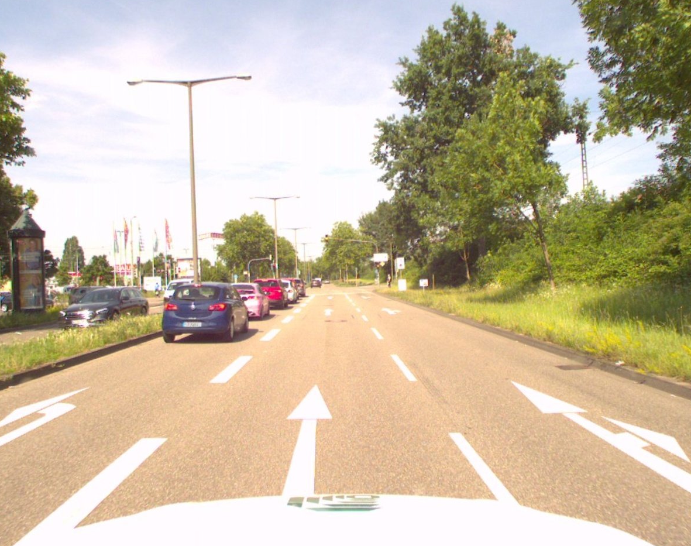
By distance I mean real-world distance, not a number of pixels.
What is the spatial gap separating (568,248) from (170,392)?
1049 inches

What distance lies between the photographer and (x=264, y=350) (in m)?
12.2

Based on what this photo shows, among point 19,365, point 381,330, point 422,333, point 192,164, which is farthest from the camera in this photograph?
point 192,164

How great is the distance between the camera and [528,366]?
954cm

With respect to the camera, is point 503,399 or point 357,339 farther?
point 357,339

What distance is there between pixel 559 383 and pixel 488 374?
113 cm

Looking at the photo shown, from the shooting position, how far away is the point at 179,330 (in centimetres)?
1340

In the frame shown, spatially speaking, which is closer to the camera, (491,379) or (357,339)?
(491,379)

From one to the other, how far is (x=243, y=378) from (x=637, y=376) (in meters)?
5.75

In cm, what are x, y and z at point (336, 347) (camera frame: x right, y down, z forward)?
(-21, 163, 1242)

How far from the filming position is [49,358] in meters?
9.65

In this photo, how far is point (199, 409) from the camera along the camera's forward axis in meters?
6.61

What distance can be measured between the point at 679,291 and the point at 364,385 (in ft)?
35.5

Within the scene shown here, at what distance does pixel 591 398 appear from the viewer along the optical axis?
7.05 metres

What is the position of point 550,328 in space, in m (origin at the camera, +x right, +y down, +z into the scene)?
(4.30, 1.16, 12.11)

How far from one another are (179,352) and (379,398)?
6147 millimetres

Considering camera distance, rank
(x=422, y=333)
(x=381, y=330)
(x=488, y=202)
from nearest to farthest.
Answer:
(x=422, y=333) < (x=381, y=330) < (x=488, y=202)

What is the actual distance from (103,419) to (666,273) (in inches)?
675

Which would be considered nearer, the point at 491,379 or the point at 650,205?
the point at 491,379

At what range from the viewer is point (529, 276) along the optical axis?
2893cm

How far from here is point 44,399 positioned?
23.4 feet

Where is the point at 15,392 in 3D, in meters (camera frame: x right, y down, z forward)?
(-4.58, 1.64, 7.67)

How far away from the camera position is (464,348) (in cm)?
1212
